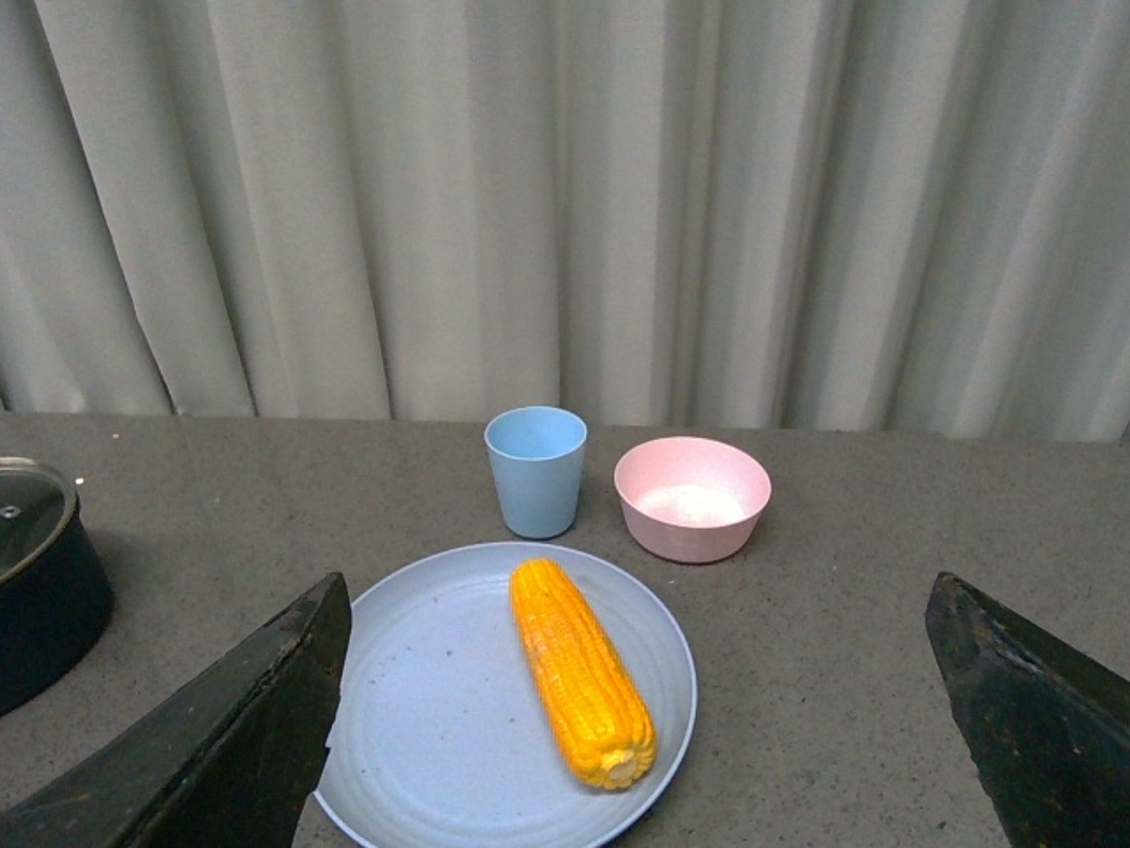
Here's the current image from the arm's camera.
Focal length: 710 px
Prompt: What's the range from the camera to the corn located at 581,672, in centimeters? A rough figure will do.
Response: about 38 cm

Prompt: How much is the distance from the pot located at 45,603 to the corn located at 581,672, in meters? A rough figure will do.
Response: about 0.33 m

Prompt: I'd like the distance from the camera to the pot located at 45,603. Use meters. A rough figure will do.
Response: about 0.43 m

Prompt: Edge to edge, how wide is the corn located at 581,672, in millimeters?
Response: about 50 mm

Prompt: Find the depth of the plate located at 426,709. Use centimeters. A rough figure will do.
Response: about 41 cm

